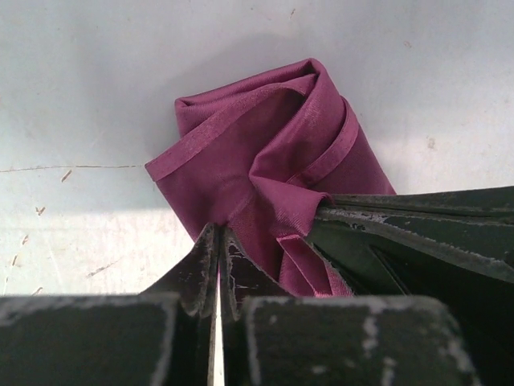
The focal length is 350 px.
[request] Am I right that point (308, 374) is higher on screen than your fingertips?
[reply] No.
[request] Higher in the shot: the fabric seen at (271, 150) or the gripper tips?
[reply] The fabric seen at (271, 150).
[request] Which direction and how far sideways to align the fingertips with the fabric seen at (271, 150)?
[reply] Right by 0.8 in.
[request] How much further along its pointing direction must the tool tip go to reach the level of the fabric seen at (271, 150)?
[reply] 0.8 in.
